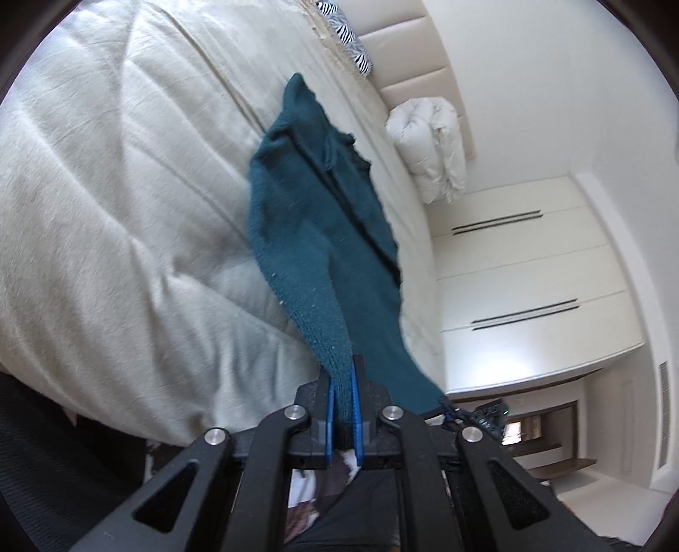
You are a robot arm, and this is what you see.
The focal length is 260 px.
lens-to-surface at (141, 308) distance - 104 mm.
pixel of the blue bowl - No blue bowl in this image.
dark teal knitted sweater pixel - (315, 221)
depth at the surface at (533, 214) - 2017 mm.
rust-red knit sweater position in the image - Not in this picture.
